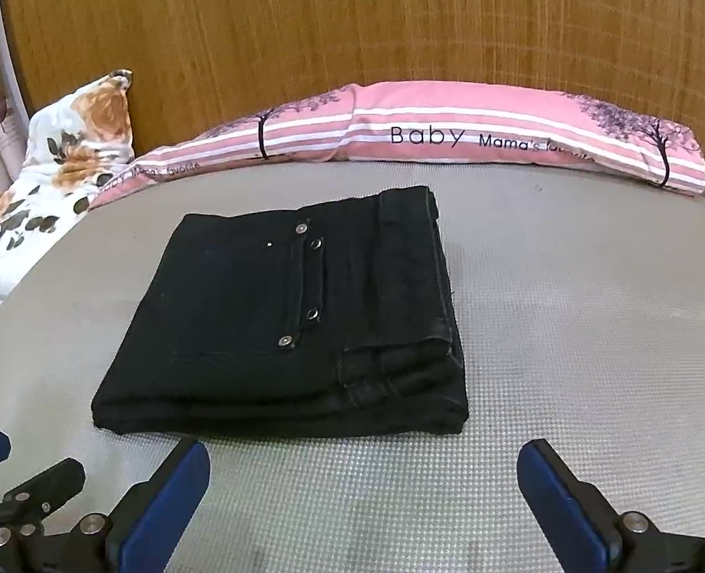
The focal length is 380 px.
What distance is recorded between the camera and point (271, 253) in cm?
30.5

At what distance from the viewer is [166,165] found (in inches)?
23.33

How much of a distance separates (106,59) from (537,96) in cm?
89.8

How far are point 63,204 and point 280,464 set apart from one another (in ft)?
2.585

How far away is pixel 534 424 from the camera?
7.87 inches

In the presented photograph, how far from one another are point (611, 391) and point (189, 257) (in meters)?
0.357

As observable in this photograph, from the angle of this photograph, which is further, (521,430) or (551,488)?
(521,430)

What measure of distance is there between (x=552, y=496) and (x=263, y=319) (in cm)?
21.7

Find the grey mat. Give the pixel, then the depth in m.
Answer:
(643,316), 0.248 m

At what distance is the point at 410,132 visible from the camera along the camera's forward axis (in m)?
0.472

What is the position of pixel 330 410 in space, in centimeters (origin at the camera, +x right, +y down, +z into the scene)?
(-1.2, 6.9, 20.5)

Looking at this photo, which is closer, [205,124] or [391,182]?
[391,182]

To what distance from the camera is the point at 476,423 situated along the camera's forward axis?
8.18 inches

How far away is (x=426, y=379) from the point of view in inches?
7.91

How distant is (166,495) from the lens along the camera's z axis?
7.7cm

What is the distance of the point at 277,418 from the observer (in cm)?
20.8

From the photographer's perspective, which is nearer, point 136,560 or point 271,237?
point 136,560

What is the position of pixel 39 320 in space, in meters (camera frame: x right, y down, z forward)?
(-0.412, 0.030, 0.374)
